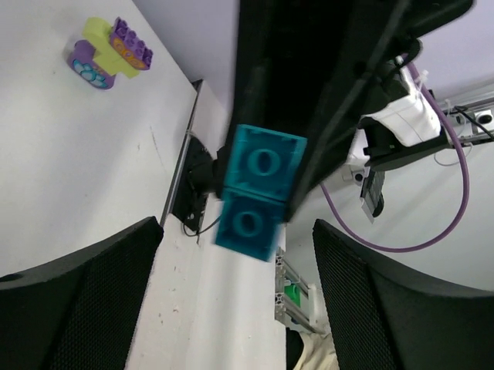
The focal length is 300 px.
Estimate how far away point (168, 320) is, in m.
0.467
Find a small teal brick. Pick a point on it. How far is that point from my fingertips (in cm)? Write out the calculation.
Where the fingertips would meet: pixel (233, 222), depth ≈ 14.9 cm
Small teal brick: pixel (266, 156), depth ≈ 14.7 cm
Ahead = object depth − fingertip depth = 14.7 − 14.9 = -0.2 cm
Right of the fingertips ≈ 1.6 cm
Down from the fingertips ≈ -3.3 cm
Total distance = √(ahead² + right² + down²) = √((-0.2)² + 1.6² + (-3.3)²) = 3.7 cm
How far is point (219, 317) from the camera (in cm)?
60.5
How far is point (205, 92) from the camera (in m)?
0.753
